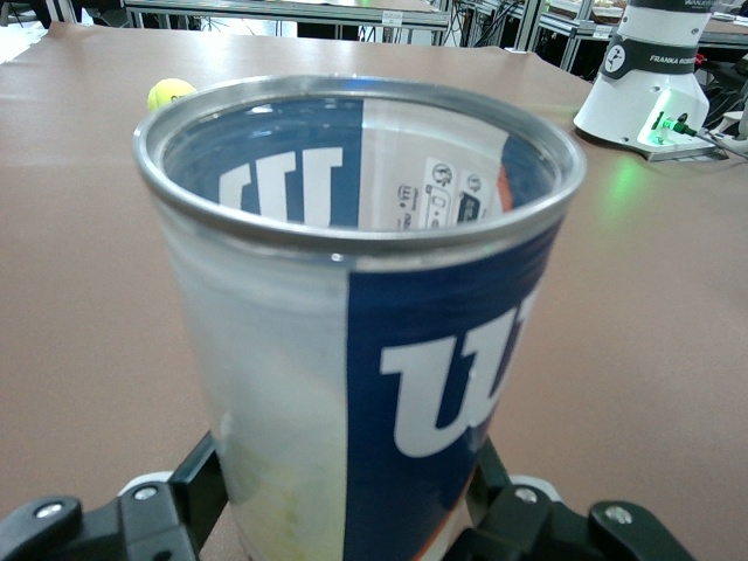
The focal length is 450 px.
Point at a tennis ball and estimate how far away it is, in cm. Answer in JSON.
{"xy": [172, 88], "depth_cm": 56.1}
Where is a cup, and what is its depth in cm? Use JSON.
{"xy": [339, 427], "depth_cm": 8.8}
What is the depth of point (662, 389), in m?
0.316
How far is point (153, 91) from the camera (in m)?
0.562
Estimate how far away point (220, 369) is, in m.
0.094
